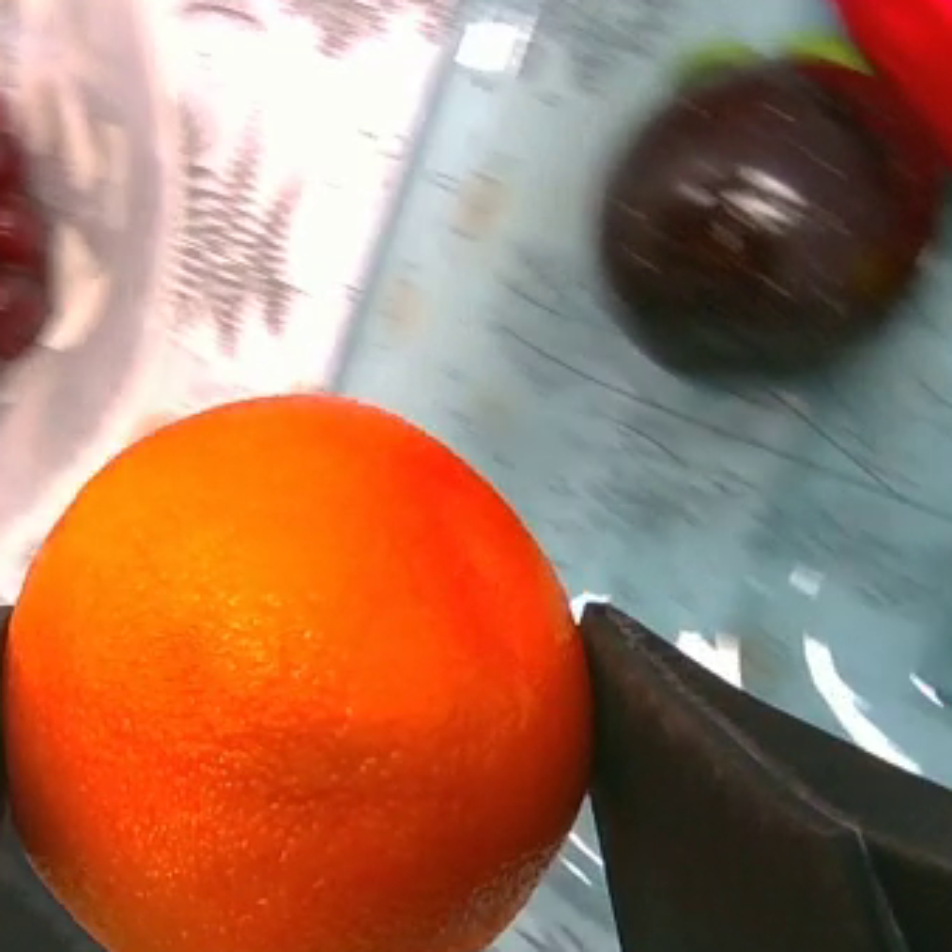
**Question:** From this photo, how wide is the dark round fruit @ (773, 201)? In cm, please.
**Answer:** About 5.9 cm.

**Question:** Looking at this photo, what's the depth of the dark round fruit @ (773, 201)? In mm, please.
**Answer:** About 194 mm.

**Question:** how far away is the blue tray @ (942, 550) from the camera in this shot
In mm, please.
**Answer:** About 236 mm.

